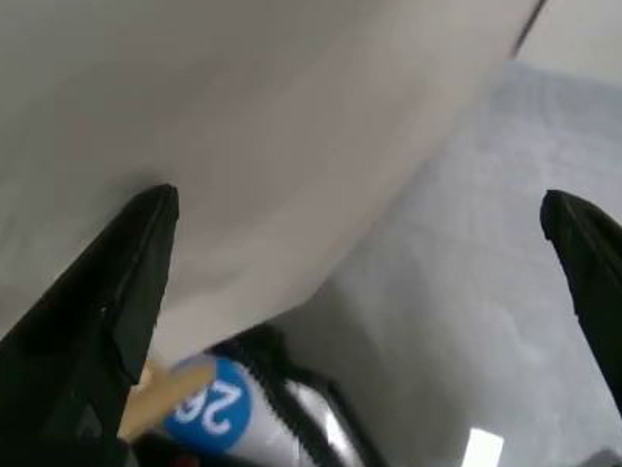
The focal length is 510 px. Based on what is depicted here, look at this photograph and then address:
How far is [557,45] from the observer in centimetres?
56.0

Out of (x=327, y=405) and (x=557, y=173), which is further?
(x=557, y=173)

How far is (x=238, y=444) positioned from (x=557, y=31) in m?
0.54

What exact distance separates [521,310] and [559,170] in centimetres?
20.2

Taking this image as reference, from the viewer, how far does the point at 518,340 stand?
0.70 metres

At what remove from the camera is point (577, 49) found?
54.9cm

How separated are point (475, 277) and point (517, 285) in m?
0.06

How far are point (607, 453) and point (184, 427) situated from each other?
56.0 cm

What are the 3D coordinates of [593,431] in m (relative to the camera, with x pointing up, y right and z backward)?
(-0.268, 0.381, -0.681)

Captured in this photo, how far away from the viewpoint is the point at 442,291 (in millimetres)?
722

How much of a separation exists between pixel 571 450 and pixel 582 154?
1.329 ft

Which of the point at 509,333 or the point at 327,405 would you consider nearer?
the point at 327,405

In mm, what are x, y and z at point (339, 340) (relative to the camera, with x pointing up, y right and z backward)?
(-154, 42, -744)

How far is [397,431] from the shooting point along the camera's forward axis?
73.2 cm

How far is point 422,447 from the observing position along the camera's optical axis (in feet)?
2.39

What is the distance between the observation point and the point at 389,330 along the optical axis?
73.3 cm

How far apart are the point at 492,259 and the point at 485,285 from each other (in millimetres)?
38

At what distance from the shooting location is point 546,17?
50.8cm

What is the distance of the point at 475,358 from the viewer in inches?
28.12

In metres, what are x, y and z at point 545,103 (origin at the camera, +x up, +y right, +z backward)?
(0.183, 0.330, -0.698)

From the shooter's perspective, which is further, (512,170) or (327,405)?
(512,170)
